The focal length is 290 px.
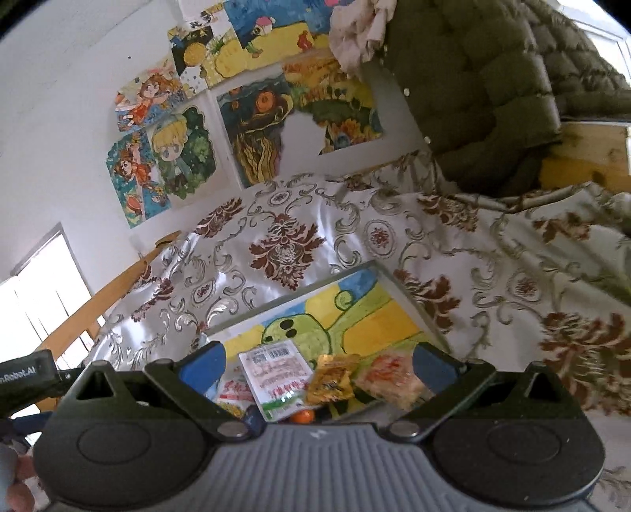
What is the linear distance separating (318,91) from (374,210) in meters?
0.590

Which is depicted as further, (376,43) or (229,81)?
(229,81)

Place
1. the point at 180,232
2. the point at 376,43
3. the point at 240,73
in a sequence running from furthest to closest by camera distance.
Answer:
the point at 180,232 > the point at 240,73 > the point at 376,43

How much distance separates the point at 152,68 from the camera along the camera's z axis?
0.818m

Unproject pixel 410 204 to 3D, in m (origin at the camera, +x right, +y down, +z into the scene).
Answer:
(0.201, -0.153, 0.612)

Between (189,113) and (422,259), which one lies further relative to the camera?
(189,113)

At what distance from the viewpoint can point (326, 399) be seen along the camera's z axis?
352 millimetres

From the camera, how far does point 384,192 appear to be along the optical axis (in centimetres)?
67.3

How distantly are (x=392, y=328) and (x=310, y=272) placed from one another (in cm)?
20.4

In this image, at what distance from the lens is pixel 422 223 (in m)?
0.574

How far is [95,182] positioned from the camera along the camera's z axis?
1011mm

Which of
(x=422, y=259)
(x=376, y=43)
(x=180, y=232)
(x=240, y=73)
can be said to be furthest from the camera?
(x=180, y=232)

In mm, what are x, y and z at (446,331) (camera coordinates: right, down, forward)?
(200, 90, 425)

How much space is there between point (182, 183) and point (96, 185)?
0.498 m

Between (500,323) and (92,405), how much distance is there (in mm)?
431

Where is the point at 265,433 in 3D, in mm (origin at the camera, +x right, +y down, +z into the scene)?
(-11, 34, 55)

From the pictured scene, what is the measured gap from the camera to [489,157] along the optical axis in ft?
1.786

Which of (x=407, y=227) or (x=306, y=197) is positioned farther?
(x=306, y=197)

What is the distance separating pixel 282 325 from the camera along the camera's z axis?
0.524 metres

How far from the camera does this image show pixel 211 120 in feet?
3.049

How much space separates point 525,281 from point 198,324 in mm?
617

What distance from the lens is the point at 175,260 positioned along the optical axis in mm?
744

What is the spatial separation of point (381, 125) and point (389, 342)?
2.691 ft
